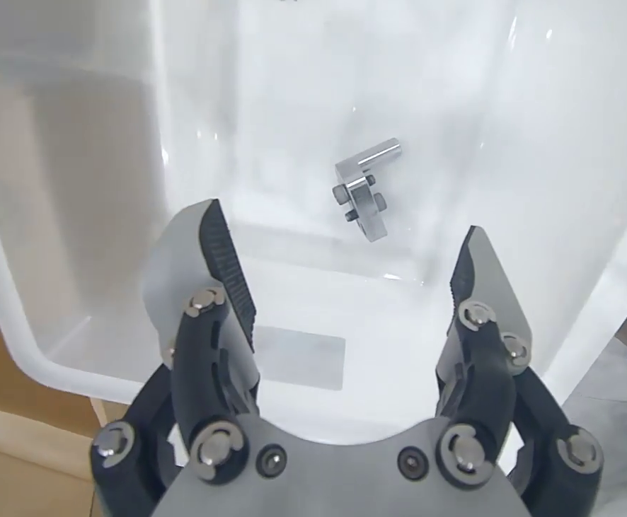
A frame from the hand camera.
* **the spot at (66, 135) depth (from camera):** 123 millimetres.
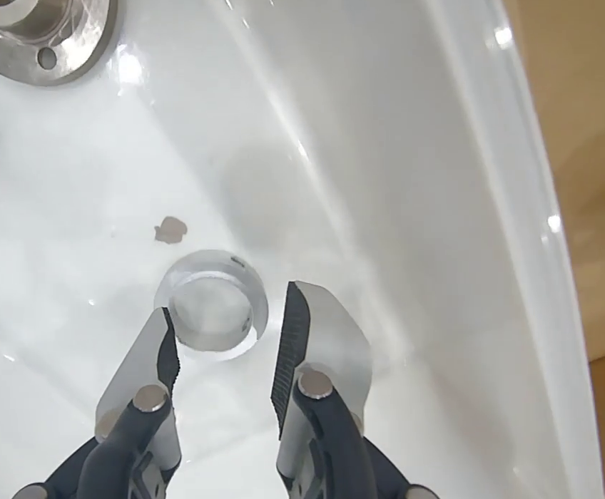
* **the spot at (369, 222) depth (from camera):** 156 millimetres.
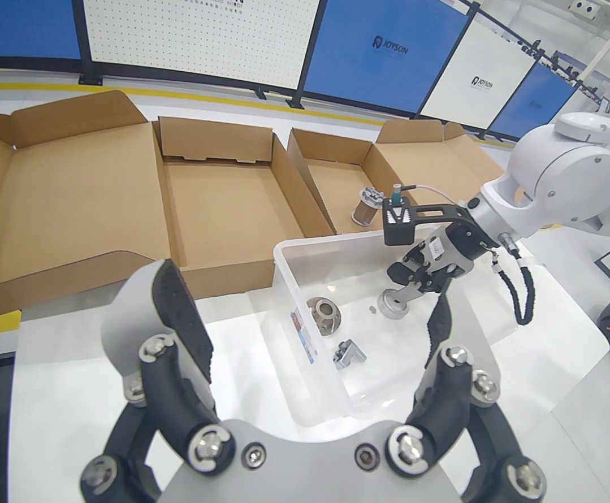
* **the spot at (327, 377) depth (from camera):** 250 millimetres.
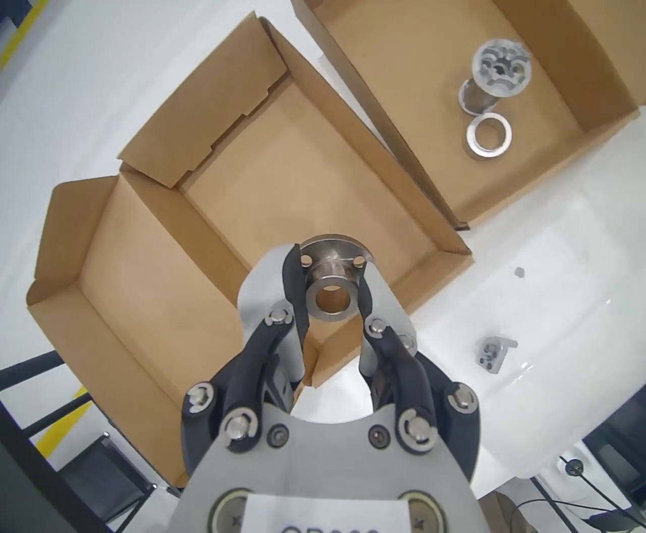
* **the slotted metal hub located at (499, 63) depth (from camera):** 211 millimetres.
